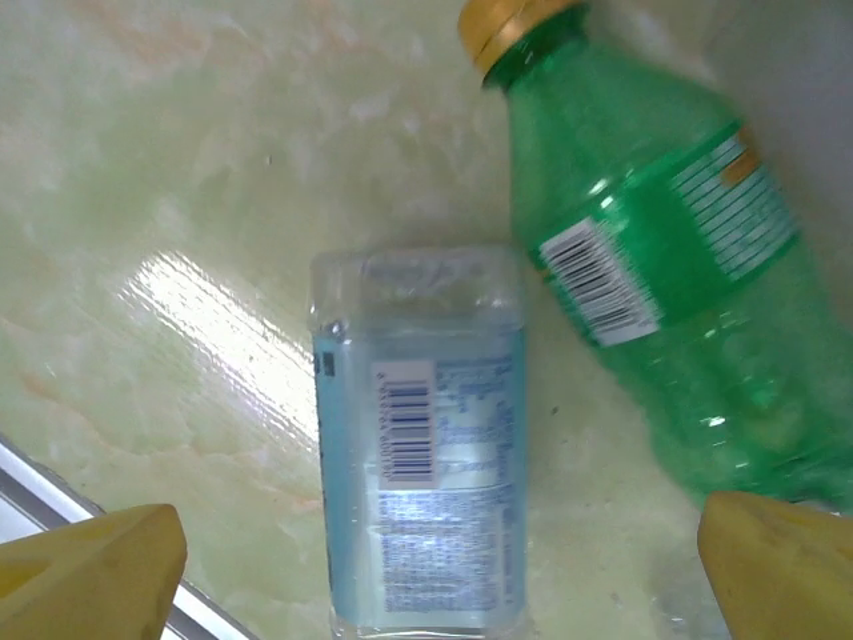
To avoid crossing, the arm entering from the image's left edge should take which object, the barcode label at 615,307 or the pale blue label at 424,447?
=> the pale blue label
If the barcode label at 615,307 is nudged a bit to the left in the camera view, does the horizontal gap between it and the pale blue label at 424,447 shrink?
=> yes
